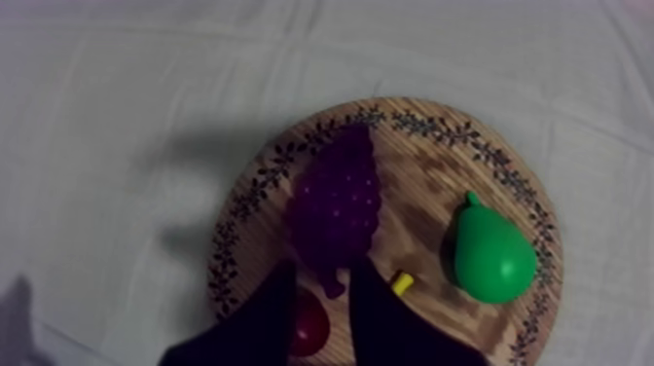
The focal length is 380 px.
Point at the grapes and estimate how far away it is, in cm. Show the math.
Pixel: (339, 200)
Edges: (303, 263), (373, 149)
Span in the image = √((373 - 303)² + (263 - 149)²) = 134 px
Physical span ≈ 9.6 cm
Depth = focal length · physical span / span in the image = 380 · 9.6 / 134 = 27.2 cm
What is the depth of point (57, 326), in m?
0.293
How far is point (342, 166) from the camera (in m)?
0.263
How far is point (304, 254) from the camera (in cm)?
26.3
